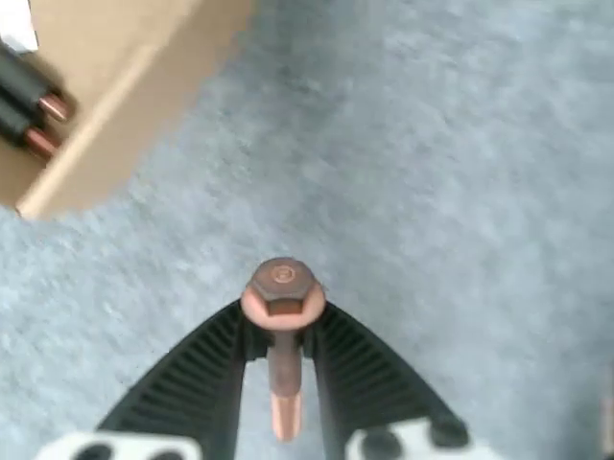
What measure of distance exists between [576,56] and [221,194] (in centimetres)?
19.6

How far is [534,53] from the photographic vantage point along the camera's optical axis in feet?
0.719

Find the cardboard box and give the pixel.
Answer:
(106, 86)

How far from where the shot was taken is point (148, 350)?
0.835 feet

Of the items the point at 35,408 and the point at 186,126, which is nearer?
the point at 186,126

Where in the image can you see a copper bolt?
(280, 305)

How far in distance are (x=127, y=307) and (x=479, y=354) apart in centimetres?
20.4

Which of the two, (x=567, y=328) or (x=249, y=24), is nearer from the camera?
(x=249, y=24)

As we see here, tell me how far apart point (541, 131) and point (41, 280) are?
0.941 feet

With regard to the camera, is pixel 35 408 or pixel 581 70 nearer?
pixel 581 70

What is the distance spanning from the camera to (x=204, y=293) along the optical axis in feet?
0.811

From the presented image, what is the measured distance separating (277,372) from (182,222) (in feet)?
0.446

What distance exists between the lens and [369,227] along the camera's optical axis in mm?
238

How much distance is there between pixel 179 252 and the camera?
0.800ft

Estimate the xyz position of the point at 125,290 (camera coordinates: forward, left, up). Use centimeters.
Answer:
(24.9, 10.3, -3.5)

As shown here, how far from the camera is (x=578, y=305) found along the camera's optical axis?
0.241 m

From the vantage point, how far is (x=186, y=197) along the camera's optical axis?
0.783ft

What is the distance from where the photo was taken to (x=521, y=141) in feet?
0.746

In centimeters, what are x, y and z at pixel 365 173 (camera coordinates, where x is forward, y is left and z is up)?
(23.3, -3.2, 3.0)
